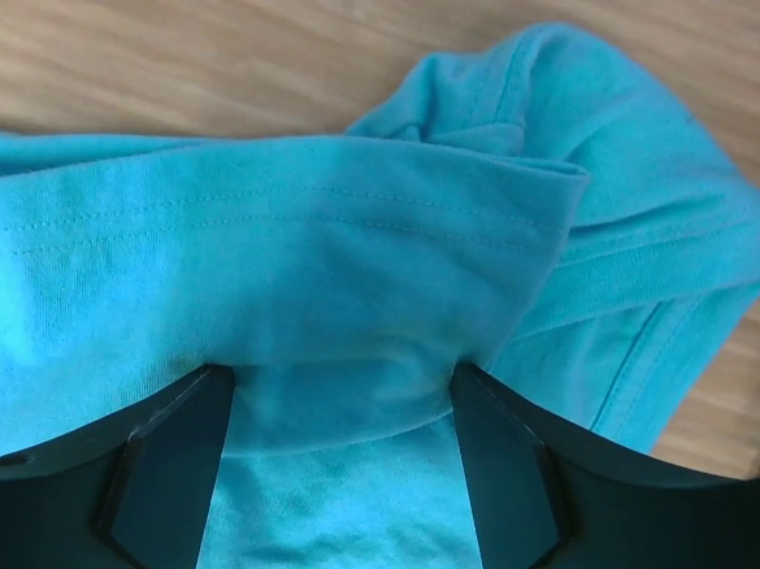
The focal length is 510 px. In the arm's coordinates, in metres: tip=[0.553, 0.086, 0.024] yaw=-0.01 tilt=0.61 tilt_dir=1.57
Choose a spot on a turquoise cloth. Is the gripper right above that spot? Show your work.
Turquoise cloth: at (532, 217)
Spot straight below the gripper: (338, 372)
Gap right in the image ≈ 0.051 m
Gap up in the image ≈ 0.046 m
Image right, in the arm's axes = (cos(yaw), sin(yaw)) = (cos(-0.01), sin(-0.01)) = (1.000, -0.010)
Image up, in the arm's axes = (-sin(yaw), cos(yaw)) = (0.010, 1.000)
Move = gap right × image right + gap up × image up = 0.051 × (1.000, -0.010) + 0.046 × (0.010, 1.000) = (0.051, 0.045) m
Target = tip + move = (0.553, 0.086) + (0.051, 0.045) = (0.604, 0.131) m
Distance to move = √(0.051² + 0.045²) = 0.068 m
Lined up (within 0.02 m)? 0.068 ≥ 0.02, so no
